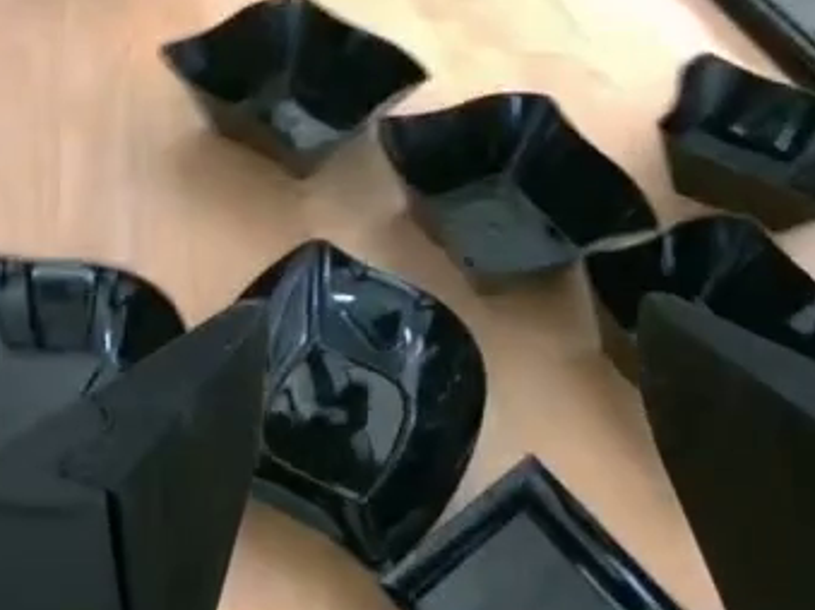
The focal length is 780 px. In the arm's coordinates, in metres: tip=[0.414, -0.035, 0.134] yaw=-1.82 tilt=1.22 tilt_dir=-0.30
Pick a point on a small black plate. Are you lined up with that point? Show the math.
Small black plate: at (520, 563)
Where the gripper would land if lowered straight down: below the picture
Error right in the picture ≈ 0.049 m
Error up in the picture ≈ 0.026 m
Picture right, in the arm's axes = (cos(yaw), sin(yaw)) = (cos(-1.82), sin(-1.82)) = (-0.247, -0.969)
Picture up, in the arm's axes = (-sin(yaw), cos(yaw)) = (0.969, -0.247)
Move = error right × picture right + error up × picture up = 0.049 × (-0.247, -0.969) + 0.026 × (0.969, -0.247) = (0.013, -0.054) m
Target = tip + move = (0.414, -0.035) + (0.013, -0.054) = (0.427, -0.089) m
Length of the move = √(0.013² + (-0.054)²) = 0.056 m
Lined up (within 0.02 m)? 0.056 ≥ 0.02, so no
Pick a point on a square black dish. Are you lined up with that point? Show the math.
Square black dish: at (289, 73)
Where the gripper would land if lowered straight down: below the picture
Error right in the picture ≈ -0.034 m
Error up in the picture ≈ 0.240 m
Picture right, in the arm's axes = (cos(yaw), sin(yaw)) = (cos(-1.82), sin(-1.82)) = (-0.247, -0.969)
Picture up, in the arm's axes = (-sin(yaw), cos(yaw)) = (0.969, -0.247)
Move = error right × picture right + error up × picture up = -0.034 × (-0.247, -0.969) + 0.240 × (0.969, -0.247) = (0.241, -0.026) m
Target = tip + move = (0.414, -0.035) + (0.241, -0.026) = (0.655, -0.061) m
Length of the move = √(0.241² + (-0.026)²) = 0.242 m
Lined up (within 0.02 m)? 0.242 ≥ 0.02, so no
